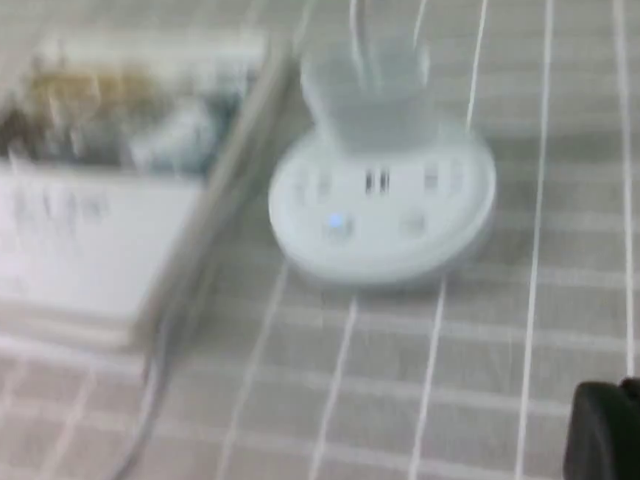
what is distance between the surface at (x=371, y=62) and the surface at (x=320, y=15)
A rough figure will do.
21cm.
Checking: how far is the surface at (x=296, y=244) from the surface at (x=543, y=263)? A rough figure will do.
14cm.
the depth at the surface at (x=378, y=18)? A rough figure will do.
54cm.
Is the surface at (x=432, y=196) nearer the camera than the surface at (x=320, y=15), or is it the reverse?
The surface at (x=432, y=196).
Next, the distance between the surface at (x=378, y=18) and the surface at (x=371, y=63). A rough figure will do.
19cm.
